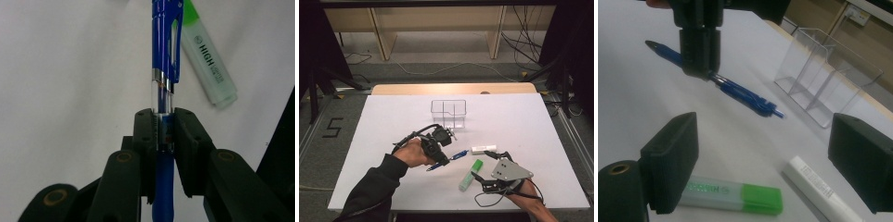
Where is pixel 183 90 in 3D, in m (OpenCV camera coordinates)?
(0.034, -0.020, 0.190)

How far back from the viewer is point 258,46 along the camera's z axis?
7.89 inches

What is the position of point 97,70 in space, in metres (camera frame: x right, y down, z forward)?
(-0.044, -0.037, 0.180)

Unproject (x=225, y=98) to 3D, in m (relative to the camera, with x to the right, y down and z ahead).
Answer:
(0.070, -0.011, 0.179)

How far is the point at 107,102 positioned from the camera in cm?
18.1

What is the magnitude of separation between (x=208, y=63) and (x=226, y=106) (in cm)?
4.8

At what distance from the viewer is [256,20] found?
200 mm

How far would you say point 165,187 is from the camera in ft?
0.29

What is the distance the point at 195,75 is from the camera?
19.2cm

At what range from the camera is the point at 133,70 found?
184 mm

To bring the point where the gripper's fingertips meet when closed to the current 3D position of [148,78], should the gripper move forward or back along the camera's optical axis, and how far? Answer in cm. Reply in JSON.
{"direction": "forward", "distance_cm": 7.2}

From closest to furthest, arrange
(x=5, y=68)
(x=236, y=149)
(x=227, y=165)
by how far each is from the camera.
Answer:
1. (x=227, y=165)
2. (x=5, y=68)
3. (x=236, y=149)

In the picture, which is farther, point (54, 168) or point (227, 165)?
point (54, 168)

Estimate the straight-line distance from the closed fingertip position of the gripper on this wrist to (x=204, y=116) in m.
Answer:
0.09

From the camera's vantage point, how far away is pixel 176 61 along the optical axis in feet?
0.28

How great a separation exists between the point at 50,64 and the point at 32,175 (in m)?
0.10

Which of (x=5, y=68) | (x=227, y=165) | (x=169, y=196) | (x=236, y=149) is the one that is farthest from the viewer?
(x=236, y=149)

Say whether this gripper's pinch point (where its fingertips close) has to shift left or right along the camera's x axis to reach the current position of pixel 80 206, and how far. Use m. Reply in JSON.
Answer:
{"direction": "left", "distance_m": 0.028}

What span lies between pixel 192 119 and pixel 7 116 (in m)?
0.16

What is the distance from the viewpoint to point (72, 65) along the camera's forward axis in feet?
0.58

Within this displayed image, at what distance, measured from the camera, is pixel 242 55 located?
0.20m

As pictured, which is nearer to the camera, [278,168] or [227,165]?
[227,165]

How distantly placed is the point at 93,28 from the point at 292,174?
0.25 meters

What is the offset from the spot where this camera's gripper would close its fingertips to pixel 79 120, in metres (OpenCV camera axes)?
(-0.069, 0.001, 0.064)

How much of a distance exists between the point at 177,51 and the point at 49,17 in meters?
0.14

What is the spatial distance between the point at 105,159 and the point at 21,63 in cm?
11.1

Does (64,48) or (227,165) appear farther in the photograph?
(64,48)
